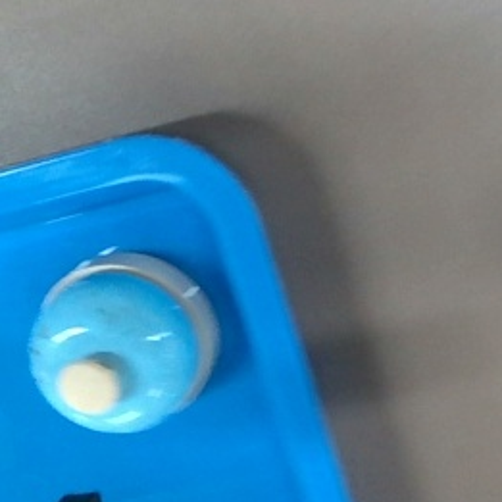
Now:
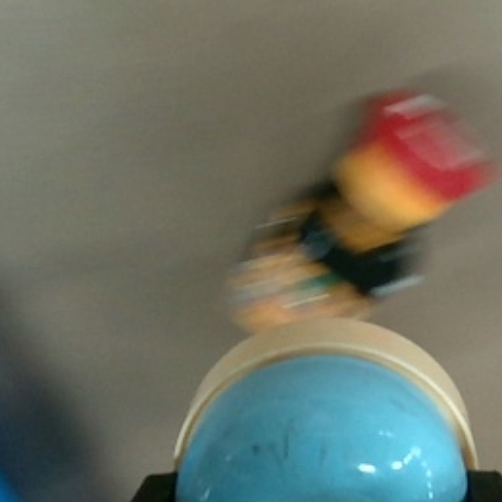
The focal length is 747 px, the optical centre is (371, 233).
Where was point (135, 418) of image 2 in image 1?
[435, 322]
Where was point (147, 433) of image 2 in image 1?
[442, 340]
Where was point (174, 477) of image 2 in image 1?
on the gripper
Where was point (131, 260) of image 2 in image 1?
[473, 158]
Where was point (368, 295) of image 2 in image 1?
out of view
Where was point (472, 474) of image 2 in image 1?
on the gripper
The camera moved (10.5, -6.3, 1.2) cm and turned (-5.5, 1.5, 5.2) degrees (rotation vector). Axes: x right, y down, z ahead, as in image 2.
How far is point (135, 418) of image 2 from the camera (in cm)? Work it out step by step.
In image 1: (435, 322)
Lens distortion: small
Corrected for the turn = (435, 322) rotated by (5.5, -1.5, -5.2) degrees = (419, 245)
Disparity in x = 419 - 135 = 284 px
Pixels from centre = 419 - 371 = 48 px
Depth = (focal length * move right - pixels from centre * move ahead) / disparity = (747 * 10.5 - 48 * 1.2) / 284 = (7843.5 - 57.6) / 284 = 7785.9 / 284 = 27.4 cm
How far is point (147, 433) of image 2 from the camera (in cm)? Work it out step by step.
In image 1: (442, 340)
Lens distortion: small
Corrected for the turn = (442, 340) rotated by (5.5, -1.5, -5.2) degrees = (428, 262)
Disparity in x = 428 - 147 = 281 px
Pixels from centre = 428 - 371 = 57 px
Depth = (focal length * move right - pixels from centre * move ahead) / disparity = (747 * 10.5 - 57 * 1.2) / 281 = (7843.5 - 68.4) / 281 = 7775.1 / 281 = 27.7 cm
